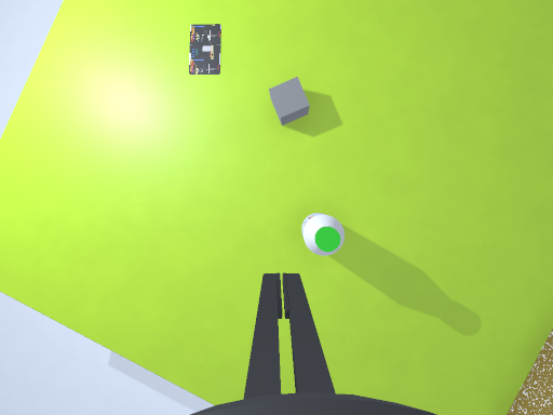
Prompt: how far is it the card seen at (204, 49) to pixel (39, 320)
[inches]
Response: 50.7 inches

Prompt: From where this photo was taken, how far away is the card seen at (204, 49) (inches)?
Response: 21.1 inches

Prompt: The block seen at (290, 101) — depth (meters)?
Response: 0.482 meters

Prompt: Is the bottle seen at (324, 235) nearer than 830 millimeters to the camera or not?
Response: Yes

